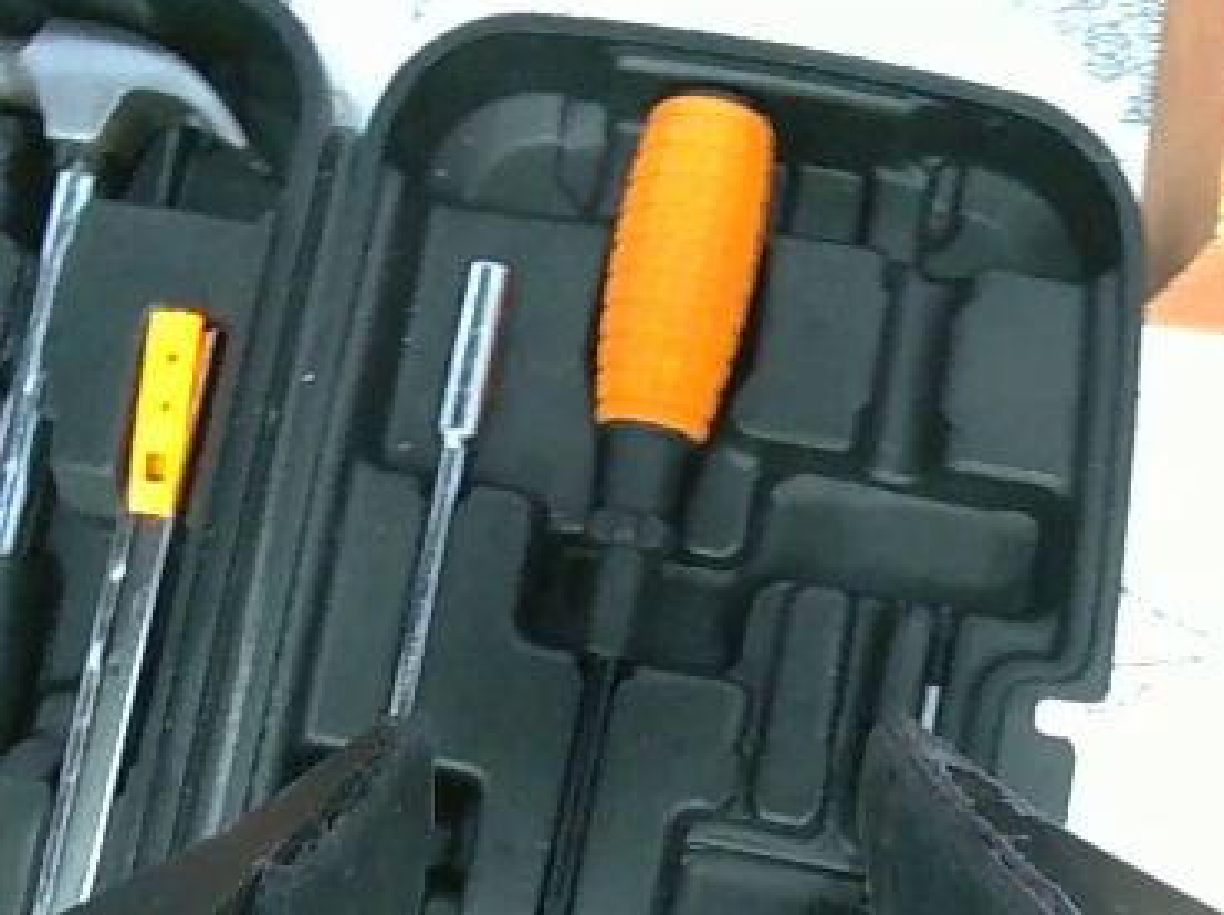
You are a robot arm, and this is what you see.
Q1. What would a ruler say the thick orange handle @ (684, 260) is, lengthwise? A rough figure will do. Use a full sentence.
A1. The real-world length of the thick orange handle @ (684, 260) comes to approximately 0.06 m.

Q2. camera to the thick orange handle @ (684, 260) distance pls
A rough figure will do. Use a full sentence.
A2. The thick orange handle @ (684, 260) has a depth from the camera of 0.23 m.

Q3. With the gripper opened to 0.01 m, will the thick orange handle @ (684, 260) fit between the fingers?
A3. no

